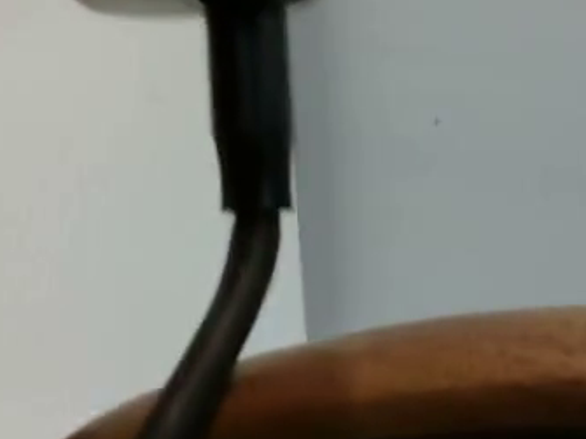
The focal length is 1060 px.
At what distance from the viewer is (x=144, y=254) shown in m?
0.532

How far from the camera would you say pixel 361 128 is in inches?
24.24

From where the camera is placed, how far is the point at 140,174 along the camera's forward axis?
52.4 cm

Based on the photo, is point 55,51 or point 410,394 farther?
point 55,51

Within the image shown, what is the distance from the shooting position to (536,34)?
534 millimetres

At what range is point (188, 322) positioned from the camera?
1.865ft

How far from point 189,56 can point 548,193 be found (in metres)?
0.197

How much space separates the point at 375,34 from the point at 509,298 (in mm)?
164

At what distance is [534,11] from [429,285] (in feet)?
0.563

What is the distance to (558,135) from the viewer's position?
1.779 feet

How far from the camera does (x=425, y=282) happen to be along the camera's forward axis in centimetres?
62.1

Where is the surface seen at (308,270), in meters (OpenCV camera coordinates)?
(0.010, 0.032, 0.672)

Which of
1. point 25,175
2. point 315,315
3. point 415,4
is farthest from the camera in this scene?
point 315,315

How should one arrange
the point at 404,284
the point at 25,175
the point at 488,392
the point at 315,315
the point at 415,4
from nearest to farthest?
the point at 488,392 → the point at 25,175 → the point at 415,4 → the point at 404,284 → the point at 315,315

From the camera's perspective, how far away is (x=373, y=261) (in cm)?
64.0

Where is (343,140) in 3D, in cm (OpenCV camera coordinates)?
(3.0, -4.6, 62.6)

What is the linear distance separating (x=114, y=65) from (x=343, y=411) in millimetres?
410

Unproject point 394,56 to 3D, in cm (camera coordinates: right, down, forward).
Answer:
(5.5, -8.8, 58.8)

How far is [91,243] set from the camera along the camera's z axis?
501mm

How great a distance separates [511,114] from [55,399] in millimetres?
269

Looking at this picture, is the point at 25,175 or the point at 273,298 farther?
the point at 273,298

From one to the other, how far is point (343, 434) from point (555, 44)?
450 millimetres

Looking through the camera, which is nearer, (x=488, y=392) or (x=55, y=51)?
(x=488, y=392)
